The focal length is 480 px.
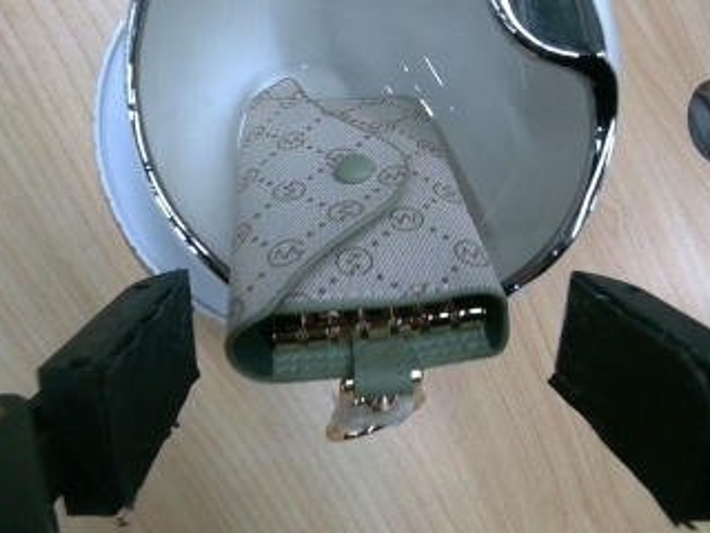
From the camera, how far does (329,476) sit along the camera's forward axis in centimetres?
21.0

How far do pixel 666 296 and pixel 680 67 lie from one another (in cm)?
12.8

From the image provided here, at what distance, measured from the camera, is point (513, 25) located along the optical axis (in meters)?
0.107

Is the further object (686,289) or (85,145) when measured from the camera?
(686,289)

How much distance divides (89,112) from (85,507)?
0.536 ft

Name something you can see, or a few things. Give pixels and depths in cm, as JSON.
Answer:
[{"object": "chrome-rimmed white bowl", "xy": [575, 67], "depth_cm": 11.0}, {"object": "pale green patterned key case", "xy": [364, 256], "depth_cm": 11.0}]

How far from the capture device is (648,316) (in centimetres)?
7.8

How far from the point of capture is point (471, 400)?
232mm

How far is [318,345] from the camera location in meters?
0.109

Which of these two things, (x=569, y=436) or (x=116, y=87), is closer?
(x=116, y=87)

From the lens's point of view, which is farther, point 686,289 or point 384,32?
point 686,289

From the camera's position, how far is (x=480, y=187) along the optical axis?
155 mm

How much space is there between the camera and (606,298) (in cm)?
8.6

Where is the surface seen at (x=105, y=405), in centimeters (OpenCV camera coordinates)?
(-3.3, 1.9, 6.3)

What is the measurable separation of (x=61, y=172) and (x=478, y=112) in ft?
0.509

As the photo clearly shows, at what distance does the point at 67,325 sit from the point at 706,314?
1.062 feet

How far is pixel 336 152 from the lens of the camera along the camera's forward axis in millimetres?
134

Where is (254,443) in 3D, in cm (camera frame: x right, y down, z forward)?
(-4.2, 7.4, 20.0)
